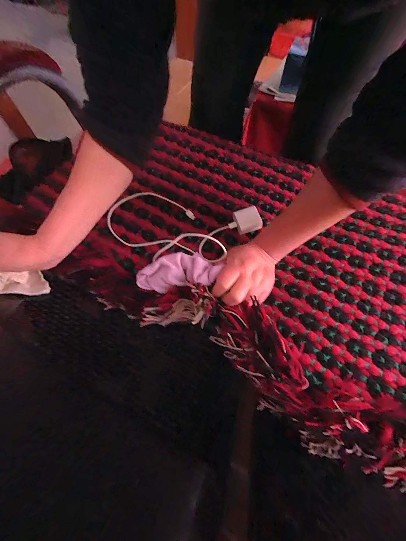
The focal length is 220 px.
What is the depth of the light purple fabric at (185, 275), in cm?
34.8
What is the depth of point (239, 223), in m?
0.395
